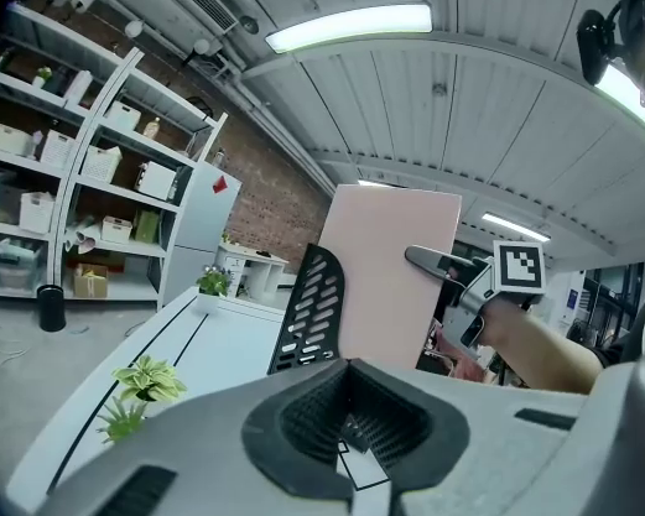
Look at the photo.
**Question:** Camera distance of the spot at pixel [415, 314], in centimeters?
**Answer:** 26.2 cm

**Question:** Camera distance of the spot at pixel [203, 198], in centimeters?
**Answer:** 177.0 cm

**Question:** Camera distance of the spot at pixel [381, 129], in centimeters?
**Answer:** 224.8 cm

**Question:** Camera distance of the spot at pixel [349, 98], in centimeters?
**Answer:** 192.0 cm

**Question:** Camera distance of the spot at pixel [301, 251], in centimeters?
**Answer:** 471.2 cm

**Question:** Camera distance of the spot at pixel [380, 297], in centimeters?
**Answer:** 29.6 cm

